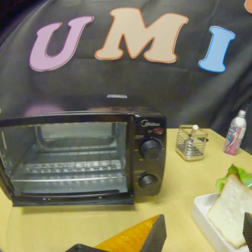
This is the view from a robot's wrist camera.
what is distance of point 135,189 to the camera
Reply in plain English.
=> 29.1 centimeters from the camera.
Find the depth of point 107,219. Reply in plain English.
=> About 26.9 centimeters.
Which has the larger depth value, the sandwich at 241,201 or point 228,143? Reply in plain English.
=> It would be point 228,143.
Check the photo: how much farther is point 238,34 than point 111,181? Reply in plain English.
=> Point 238,34 sits 28.8 centimeters further back.
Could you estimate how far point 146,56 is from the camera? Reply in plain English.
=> 66.7 centimeters.
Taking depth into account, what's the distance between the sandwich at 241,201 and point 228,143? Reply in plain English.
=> The distance is about 43.2 centimeters.
